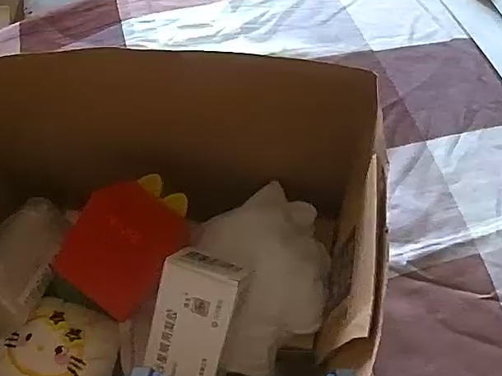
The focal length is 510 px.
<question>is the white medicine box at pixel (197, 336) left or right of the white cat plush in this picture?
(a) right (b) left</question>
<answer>a</answer>
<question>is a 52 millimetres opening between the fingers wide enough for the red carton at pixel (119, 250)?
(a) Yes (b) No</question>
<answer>b</answer>
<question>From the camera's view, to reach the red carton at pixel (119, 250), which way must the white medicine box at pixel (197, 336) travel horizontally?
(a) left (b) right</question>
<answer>a</answer>
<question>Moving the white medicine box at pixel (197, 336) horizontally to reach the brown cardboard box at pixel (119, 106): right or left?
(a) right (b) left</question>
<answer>b</answer>
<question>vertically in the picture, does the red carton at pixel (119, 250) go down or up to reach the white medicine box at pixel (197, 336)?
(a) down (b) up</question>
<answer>a</answer>
